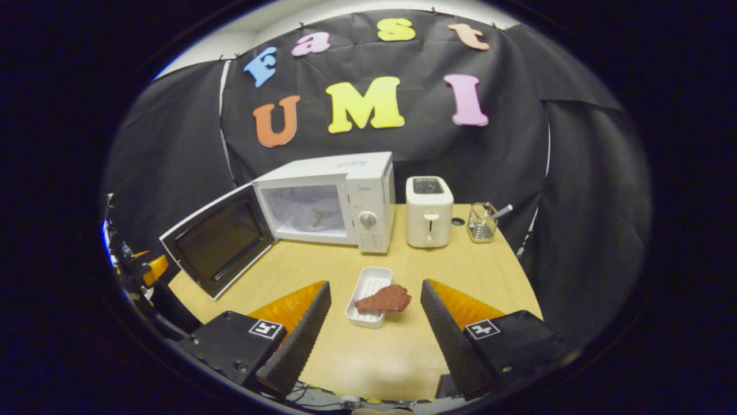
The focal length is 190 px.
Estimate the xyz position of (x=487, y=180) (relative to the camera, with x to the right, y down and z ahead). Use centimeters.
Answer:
(54.3, -17.3, 72.6)

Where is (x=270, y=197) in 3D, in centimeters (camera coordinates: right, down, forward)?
(-34.5, -5.9, 55.9)

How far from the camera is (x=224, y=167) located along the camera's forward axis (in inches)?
33.44

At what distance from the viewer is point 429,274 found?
416 mm

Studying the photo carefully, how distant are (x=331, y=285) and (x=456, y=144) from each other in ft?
2.532

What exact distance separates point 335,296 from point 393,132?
755mm

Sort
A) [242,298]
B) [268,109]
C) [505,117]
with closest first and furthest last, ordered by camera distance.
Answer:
[242,298]
[505,117]
[268,109]

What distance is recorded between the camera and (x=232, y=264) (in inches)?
16.35

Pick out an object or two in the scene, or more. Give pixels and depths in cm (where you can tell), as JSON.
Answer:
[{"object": "glass turntable", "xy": [314, 219]}, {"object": "microwave oven", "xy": [331, 199]}, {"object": "clear utensil holder", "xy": [482, 222]}, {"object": "white toaster", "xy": [429, 210], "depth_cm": 44.7}, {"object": "small white tray", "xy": [368, 290], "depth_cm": 37.9}, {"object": "wooden table", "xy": [368, 346], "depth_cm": 25.6}]

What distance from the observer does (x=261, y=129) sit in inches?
32.79

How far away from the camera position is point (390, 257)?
1.629 feet

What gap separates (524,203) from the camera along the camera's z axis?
707mm

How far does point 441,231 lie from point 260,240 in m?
0.568

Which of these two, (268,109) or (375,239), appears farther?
(268,109)

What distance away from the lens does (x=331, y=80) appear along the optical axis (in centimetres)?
67.4

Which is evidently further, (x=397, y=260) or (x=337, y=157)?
(x=337, y=157)

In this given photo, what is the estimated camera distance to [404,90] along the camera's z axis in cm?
64.7

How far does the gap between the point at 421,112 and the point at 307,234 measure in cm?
73.1
